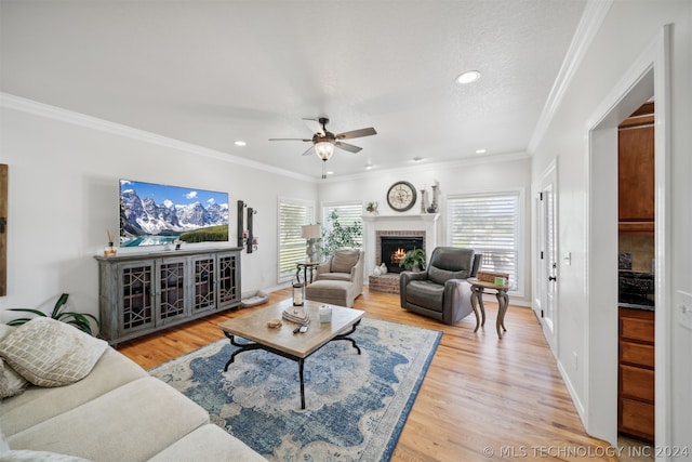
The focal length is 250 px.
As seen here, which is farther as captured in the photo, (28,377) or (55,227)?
(55,227)

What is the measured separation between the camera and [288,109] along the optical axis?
2676 mm

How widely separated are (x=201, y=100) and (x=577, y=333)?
382 cm

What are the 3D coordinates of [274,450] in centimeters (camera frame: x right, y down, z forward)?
(-43, 131, 151)

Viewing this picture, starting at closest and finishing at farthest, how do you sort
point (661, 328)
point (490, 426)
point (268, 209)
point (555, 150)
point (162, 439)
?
point (661, 328), point (162, 439), point (490, 426), point (555, 150), point (268, 209)

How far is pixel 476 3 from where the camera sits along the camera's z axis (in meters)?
1.44

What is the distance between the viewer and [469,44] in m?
1.76

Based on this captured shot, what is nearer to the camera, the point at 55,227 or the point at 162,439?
the point at 162,439

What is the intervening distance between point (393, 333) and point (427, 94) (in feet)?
8.78

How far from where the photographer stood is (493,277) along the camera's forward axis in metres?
3.14

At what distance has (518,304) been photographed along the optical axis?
429cm

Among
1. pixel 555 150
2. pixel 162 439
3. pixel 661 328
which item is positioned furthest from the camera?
pixel 555 150

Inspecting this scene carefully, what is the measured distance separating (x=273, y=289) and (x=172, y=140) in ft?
10.4

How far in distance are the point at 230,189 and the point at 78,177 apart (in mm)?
1905

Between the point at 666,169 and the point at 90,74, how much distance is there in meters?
3.60

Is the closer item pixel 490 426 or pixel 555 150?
pixel 490 426

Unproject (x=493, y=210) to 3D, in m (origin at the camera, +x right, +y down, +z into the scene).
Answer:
(2.67, -0.37, 4.56)

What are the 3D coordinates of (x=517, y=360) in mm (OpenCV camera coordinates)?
(1723, 1304, 2531)

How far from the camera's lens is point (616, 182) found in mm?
1521

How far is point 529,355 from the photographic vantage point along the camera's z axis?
2.63 metres

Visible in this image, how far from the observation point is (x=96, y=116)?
2.85 metres

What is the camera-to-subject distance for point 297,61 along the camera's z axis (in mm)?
1919

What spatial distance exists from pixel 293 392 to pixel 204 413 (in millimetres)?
919
